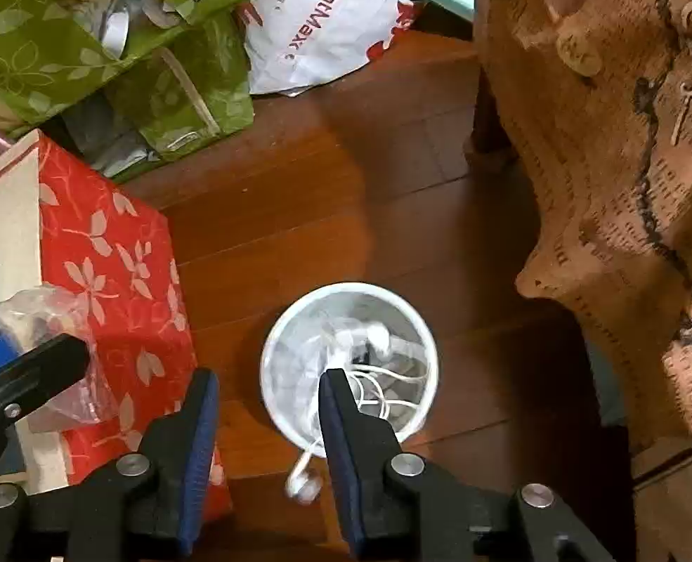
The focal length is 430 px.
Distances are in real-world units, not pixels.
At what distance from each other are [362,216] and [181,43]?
38.2cm

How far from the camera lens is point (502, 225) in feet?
2.094

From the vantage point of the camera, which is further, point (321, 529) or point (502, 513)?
point (321, 529)

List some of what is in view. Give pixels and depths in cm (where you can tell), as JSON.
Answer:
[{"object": "white shopping bag", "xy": [317, 22], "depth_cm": 62.7}, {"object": "red flowered box", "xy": [113, 269], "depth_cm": 49.5}, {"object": "tangled white earphones", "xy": [348, 346], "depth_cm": 60.8}, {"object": "small white bin", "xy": [275, 336], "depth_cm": 46.3}, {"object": "printed sheet", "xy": [661, 128]}]

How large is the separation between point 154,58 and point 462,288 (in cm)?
56.1

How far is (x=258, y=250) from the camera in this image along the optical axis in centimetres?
69.0

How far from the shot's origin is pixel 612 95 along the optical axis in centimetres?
23.4

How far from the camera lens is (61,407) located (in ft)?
0.455

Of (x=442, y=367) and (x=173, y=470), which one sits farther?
(x=442, y=367)

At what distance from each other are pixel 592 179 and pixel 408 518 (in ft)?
0.896

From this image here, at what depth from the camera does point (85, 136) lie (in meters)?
0.646

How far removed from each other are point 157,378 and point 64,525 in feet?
1.662

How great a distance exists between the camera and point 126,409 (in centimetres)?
42.8

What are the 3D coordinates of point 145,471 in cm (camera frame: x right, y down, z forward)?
(-3.7, 3.7, 7.0)

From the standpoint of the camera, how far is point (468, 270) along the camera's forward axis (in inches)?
24.86

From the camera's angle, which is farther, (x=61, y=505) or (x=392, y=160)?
(x=392, y=160)

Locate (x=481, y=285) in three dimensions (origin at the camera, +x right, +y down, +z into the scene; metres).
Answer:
(0.202, 0.007, 0.623)

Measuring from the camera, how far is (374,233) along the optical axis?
667 millimetres
